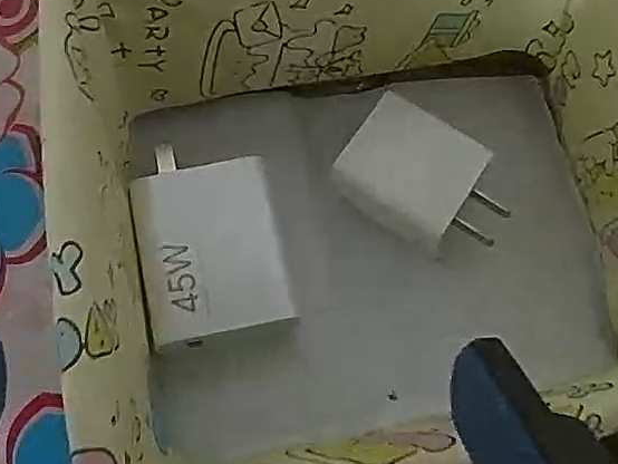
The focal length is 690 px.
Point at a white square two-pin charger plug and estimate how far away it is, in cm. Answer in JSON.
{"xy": [206, 230], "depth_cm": 21.4}
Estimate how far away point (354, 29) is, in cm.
22.9
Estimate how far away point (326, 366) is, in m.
0.223
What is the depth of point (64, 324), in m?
0.140
